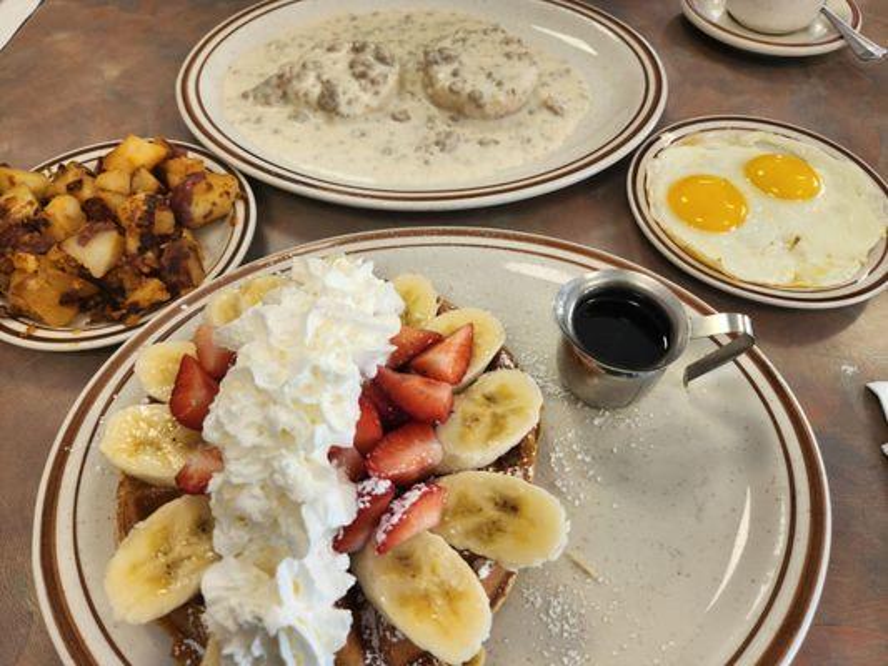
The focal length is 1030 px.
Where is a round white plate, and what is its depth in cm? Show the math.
Position in the image: (727, 282)
Opposite edges: (637, 155), (880, 292)
Apparent size = sqrt((880 - 637)^2 + (292 - 155)^2) = 279 px
Real size ≈ 14.8 cm
Distance from the camera = focal length * real size / apparent size = 1030 * 14.8 / 279 = 54.6 cm
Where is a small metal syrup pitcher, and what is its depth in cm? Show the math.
Position in the image: (627, 380)
Opposite edges: (560, 347), (752, 333)
Apparent size = sqrt((752 - 560)^2 + (347 - 333)^2) = 193 px
Real size ≈ 8.9 cm
Distance from the camera = focal length * real size / apparent size = 1030 * 8.9 / 193 = 47.5 cm
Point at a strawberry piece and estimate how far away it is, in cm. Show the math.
Position in the image: (405, 455)
Opposite edges: (369, 472), (437, 440)
Apparent size = sqrt((437 - 369)^2 + (472 - 440)^2) = 75 px
Real size ≈ 3.1 cm
Distance from the camera = focal length * real size / apparent size = 1030 * 3.1 / 75 = 42.6 cm
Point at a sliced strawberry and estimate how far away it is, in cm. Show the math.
Position in the image: (192, 393)
Opposite edges: (192, 428), (194, 357)
Apparent size = sqrt((194 - 192)^2 + (428 - 357)^2) = 71 px
Real size ≈ 3.0 cm
Distance from the camera = focal length * real size / apparent size = 1030 * 3.0 / 71 = 43.5 cm
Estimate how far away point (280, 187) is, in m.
0.59
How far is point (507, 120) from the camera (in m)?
0.67
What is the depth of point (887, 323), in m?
0.54
